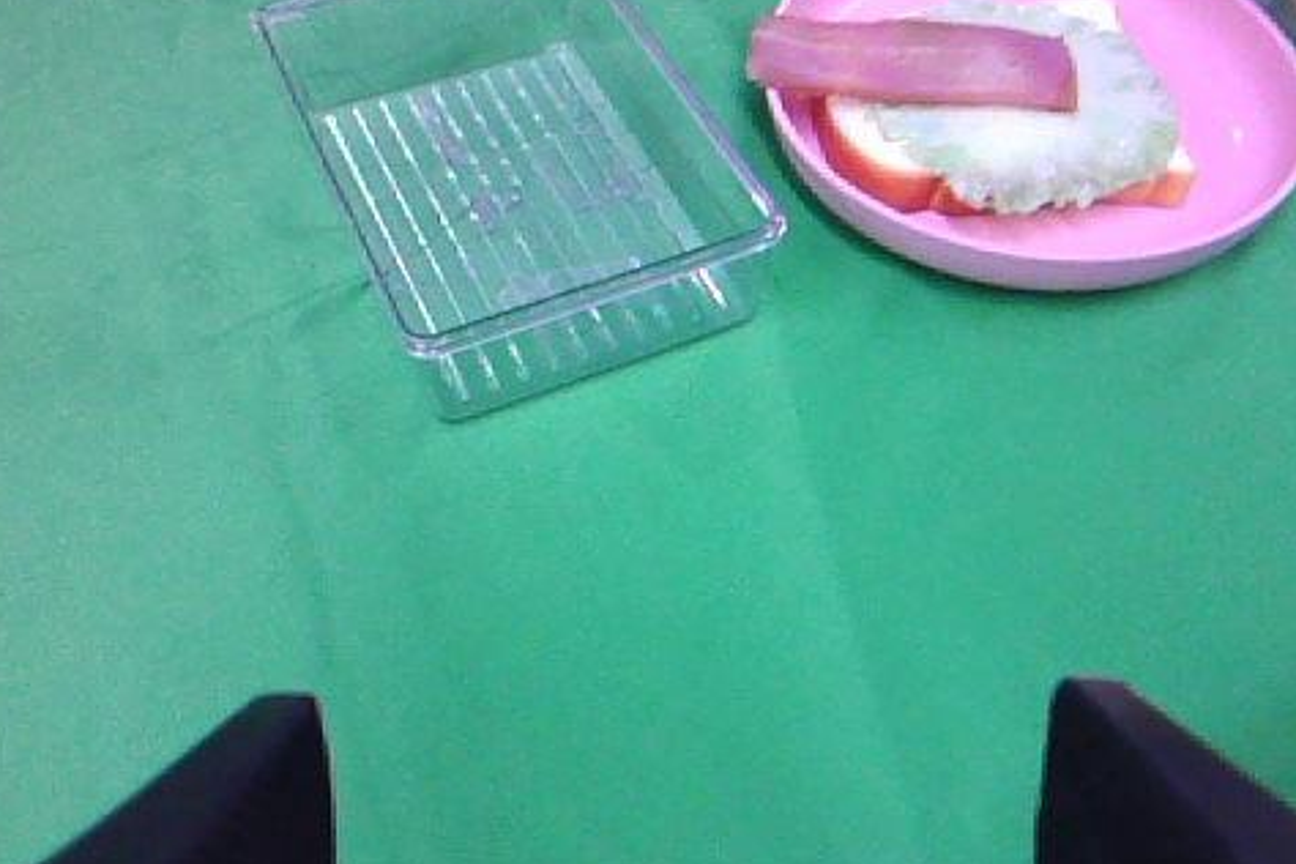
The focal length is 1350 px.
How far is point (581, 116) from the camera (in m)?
0.55
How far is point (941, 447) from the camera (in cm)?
45.1
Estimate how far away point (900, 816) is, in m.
0.37
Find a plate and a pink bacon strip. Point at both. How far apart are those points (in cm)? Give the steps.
Plate: pixel (1237, 75), depth ≈ 54.8 cm
Pink bacon strip: pixel (909, 61), depth ≈ 51.8 cm
Gap across the image ≈ 13.7 cm
Depth gap = 54.8 - 51.8 = 3.0 cm
Straight-line distance = √(gap across the image² + depth gap²) = √(13.7² + 3.0²) = 14.0 cm
